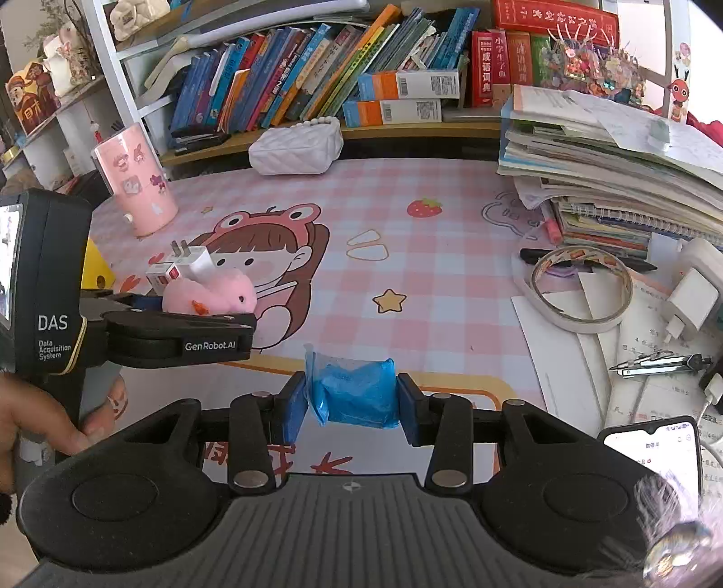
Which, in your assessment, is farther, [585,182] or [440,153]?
[440,153]

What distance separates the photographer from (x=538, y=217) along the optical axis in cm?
30.3

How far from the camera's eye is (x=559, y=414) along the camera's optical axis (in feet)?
0.550

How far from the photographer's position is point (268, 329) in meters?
0.262

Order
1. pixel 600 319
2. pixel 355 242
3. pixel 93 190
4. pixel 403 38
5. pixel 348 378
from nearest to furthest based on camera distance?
pixel 348 378
pixel 600 319
pixel 355 242
pixel 403 38
pixel 93 190

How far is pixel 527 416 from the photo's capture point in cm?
7.7

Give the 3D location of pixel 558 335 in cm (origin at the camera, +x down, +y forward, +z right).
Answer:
(2.5, 20.5, 14.8)

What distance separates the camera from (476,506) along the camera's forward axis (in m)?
0.049

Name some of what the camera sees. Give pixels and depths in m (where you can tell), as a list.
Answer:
- tape roll (579, 290): 0.221 m
- blue plastic packet (355, 394): 0.126 m
- charger (692, 299)
- phone (651, 452)

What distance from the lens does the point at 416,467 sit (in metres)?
0.169

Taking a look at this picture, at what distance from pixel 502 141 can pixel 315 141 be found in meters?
0.234

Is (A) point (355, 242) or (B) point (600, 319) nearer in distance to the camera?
(B) point (600, 319)

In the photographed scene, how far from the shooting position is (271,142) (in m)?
0.428

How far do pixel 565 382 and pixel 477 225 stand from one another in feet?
0.591

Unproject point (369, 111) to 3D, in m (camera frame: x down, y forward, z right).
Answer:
(-0.275, 0.437, 0.031)

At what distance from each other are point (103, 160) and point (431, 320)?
0.450 m

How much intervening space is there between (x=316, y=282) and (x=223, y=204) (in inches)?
9.70

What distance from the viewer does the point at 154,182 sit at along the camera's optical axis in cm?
40.4
